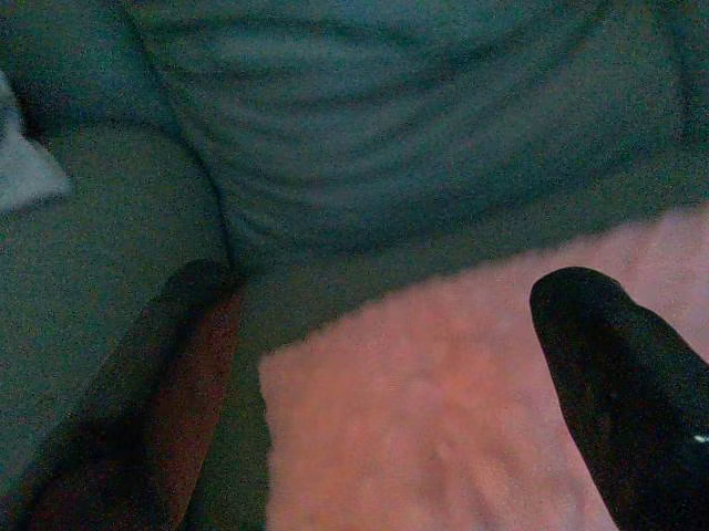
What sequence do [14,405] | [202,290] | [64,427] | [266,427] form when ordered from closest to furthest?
[64,427] < [202,290] < [14,405] < [266,427]

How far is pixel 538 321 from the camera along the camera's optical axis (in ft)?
0.321

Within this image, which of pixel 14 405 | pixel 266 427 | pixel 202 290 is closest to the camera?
pixel 202 290

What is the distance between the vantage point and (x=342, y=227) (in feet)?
1.419

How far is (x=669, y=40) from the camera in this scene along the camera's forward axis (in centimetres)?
43.5

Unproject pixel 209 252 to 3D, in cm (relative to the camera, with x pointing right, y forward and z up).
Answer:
(-12.5, 38.1, 1.0)

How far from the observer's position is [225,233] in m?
0.428

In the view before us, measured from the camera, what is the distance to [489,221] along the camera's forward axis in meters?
0.416

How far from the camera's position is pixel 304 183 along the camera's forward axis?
1.399 feet

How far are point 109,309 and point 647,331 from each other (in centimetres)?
27.8

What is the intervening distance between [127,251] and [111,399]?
0.290 m

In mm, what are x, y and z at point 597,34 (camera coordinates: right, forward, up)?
(224, 420, 215)

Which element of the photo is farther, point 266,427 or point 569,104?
point 569,104

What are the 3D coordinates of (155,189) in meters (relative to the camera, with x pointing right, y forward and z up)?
(-0.175, 0.389, 0.065)

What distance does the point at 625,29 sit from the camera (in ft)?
1.398

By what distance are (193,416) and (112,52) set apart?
48.9cm

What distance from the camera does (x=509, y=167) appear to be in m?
0.421

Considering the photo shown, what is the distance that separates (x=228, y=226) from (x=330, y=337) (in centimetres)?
16.7

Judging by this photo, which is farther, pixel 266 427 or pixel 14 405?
pixel 266 427

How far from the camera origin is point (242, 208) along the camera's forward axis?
1.437ft

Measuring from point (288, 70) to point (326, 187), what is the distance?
10.7 centimetres

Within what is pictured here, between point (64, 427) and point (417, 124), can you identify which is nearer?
point (64, 427)

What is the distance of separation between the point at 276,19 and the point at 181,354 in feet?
1.238
